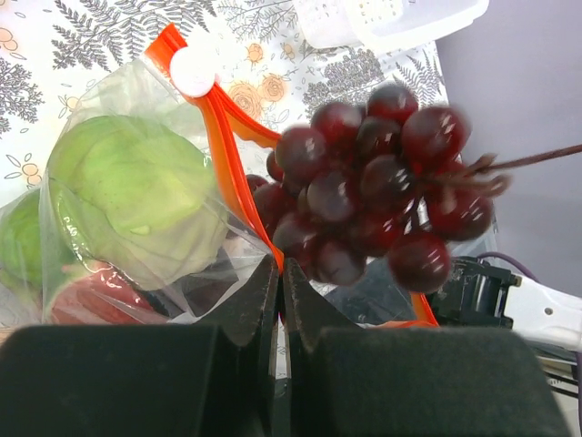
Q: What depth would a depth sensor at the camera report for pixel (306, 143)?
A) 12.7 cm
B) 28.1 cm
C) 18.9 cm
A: A
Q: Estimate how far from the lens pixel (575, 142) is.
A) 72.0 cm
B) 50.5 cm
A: B
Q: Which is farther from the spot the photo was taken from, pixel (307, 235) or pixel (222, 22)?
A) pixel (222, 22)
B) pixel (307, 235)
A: A
